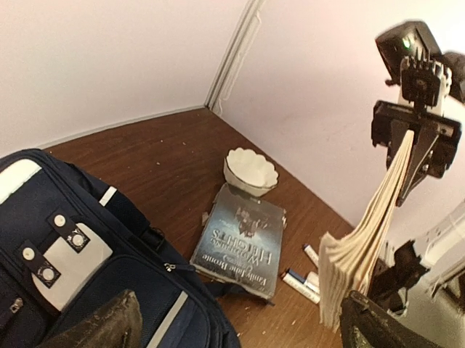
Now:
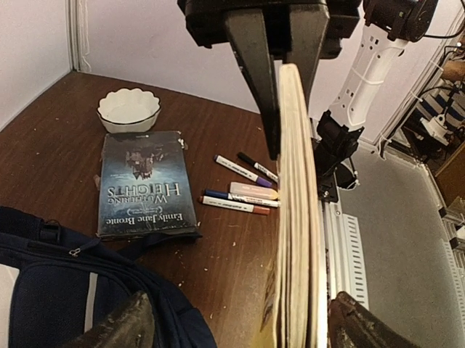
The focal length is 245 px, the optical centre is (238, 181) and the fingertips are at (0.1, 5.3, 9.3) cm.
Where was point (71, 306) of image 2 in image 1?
[151, 307]
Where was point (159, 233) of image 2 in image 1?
[240, 287]
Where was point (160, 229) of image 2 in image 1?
[243, 284]
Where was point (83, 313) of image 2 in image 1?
[160, 319]
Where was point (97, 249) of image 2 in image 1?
[189, 275]
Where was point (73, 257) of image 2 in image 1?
[166, 269]
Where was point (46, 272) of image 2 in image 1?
[137, 269]
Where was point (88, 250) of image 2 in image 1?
[181, 271]
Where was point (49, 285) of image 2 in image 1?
[138, 281]
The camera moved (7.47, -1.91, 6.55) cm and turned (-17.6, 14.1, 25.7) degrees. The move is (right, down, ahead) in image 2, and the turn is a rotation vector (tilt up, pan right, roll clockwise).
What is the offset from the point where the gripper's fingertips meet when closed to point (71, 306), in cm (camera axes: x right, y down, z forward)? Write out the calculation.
Match in image 1: (151, 307)
Lens distortion: too large to triangulate
Depth by eye ≈ 19.6 cm
Right of the camera ≈ -17.9 cm
Down from the camera ≈ 13.3 cm
From the fingertips = (right, down, depth) - fingertips = (-17.9, 13.3, 19.6) - (0.1, 5.3, 9.3) = (-18.0, 8.0, 10.3) cm
Between the fingers? no
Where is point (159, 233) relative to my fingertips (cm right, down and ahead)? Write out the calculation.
Match in image 1: (240, 287)
Lens distortion: too large to triangulate
Depth by eye ≈ 33.3 cm
Right of the camera ≈ -11.4 cm
Down from the camera ≈ 7.5 cm
From the fingertips = (right, down, depth) - fingertips = (-11.4, 7.5, 33.3) - (0.1, 5.3, 9.3) = (-11.5, 2.2, 24.0) cm
Between the fingers? no
